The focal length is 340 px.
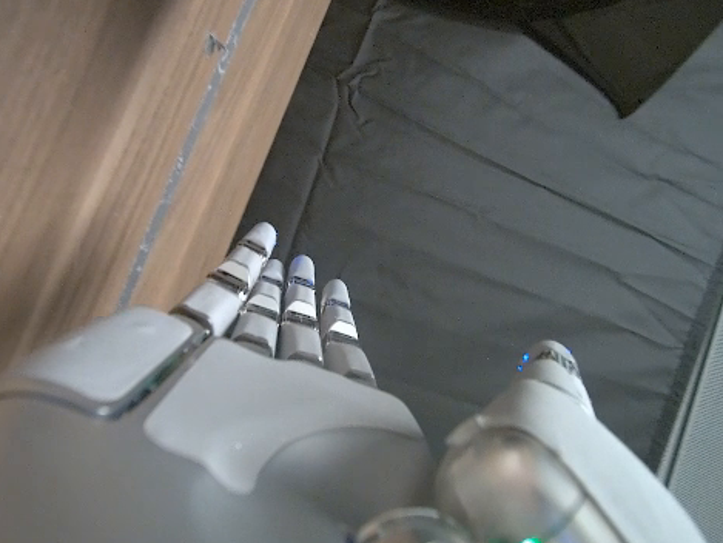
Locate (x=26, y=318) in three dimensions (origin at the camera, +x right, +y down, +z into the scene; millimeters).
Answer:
(-169, 22, 159)

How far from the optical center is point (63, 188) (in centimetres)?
15.4

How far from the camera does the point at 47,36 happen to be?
122mm

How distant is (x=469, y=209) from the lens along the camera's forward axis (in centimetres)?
59.5

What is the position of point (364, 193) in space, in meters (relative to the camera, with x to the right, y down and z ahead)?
(0.003, -0.115, 0.558)

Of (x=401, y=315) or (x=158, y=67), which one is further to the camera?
(x=401, y=315)

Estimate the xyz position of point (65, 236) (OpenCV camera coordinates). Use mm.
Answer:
(-153, -17, 166)

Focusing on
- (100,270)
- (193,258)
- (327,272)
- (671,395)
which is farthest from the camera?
(671,395)

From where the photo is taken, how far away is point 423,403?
570 mm

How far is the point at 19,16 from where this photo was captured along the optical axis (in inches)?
4.32

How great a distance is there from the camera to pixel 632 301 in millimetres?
657

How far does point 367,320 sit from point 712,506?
1.33 m

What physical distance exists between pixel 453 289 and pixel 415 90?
1.012 feet

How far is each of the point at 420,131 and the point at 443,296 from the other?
0.833 feet

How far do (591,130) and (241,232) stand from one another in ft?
2.04

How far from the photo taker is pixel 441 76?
59.0cm

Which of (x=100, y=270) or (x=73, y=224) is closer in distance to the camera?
(x=73, y=224)

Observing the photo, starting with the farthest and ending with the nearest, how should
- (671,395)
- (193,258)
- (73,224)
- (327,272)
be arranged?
(671,395) > (327,272) > (193,258) > (73,224)

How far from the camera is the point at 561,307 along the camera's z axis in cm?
62.8

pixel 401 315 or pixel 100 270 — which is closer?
pixel 100 270

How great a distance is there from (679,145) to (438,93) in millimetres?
460

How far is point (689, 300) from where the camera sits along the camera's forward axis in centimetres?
68.1

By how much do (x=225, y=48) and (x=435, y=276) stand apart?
42.3 centimetres
